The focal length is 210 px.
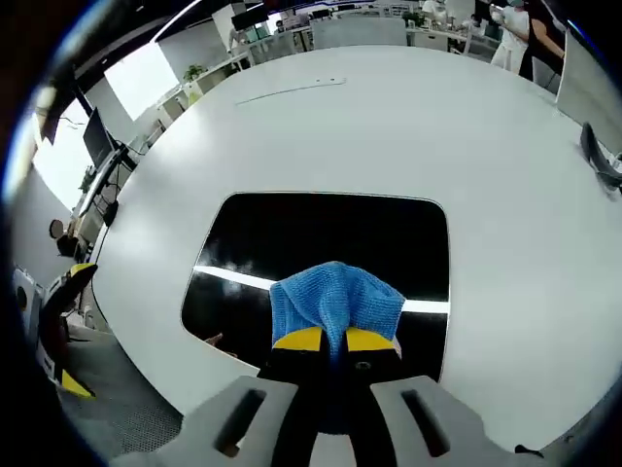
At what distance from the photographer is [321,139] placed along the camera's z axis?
239mm

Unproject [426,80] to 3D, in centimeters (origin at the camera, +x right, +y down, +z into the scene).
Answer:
(23.0, -34.4, 30.6)

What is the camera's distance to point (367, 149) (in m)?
0.212

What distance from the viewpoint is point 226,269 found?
17.1 centimetres

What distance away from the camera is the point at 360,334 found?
0.306 feet

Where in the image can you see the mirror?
(321, 238)

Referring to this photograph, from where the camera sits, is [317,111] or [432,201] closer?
[432,201]

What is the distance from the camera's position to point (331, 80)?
360mm

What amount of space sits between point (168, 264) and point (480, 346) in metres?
0.323

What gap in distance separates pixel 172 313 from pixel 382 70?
0.612 meters

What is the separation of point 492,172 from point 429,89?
0.807 ft

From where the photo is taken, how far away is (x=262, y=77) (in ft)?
1.730

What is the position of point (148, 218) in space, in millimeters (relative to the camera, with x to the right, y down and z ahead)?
(-311, -33, 268)

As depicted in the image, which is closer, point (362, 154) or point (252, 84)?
point (362, 154)

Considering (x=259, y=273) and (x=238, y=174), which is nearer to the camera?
(x=259, y=273)

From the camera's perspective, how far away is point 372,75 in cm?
34.6

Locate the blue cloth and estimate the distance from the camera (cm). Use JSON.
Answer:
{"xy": [335, 297], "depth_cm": 10.1}

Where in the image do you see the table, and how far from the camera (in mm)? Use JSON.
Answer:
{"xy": [389, 117], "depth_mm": 239}

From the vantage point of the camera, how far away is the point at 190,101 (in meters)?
2.619

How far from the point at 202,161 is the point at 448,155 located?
37.1 cm
